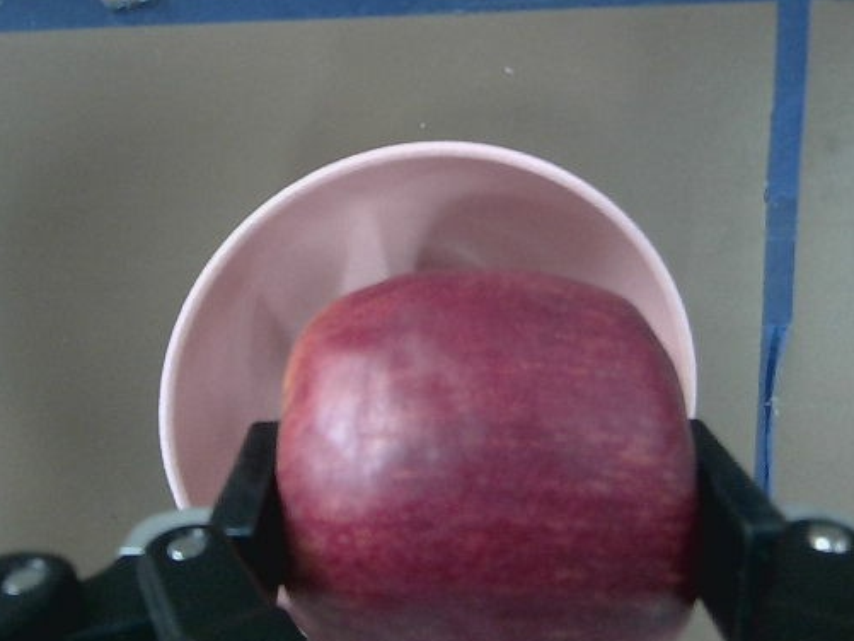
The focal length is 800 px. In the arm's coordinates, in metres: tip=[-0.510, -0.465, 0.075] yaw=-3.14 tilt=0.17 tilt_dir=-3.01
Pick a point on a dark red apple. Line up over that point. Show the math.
Dark red apple: pixel (488, 459)
Going straight down, the gripper lands at: (475, 461)
Error right in the image ~ -0.008 m
Error up in the image ~ 0.021 m
Image right, in the arm's axes = (cos(yaw), sin(yaw)) = (cos(-3.14), sin(-3.14)) = (-1.000, -0.002)
Image up, in the arm's axes = (-sin(yaw), cos(yaw)) = (0.002, -1.000)
Move = error right * image right + error up * image up = -0.008 * (-1.000, -0.002) + 0.021 * (0.002, -1.000) = (0.008, -0.021) m
Target = tip + move = (-0.510, -0.465) + (0.008, -0.021) = (-0.502, -0.486) m
Length of the move = sqrt(0.008**2 + (-0.021)**2) = 0.022 m
Already lined up (within 0.02 m)? 0.022 >= 0.02, so no
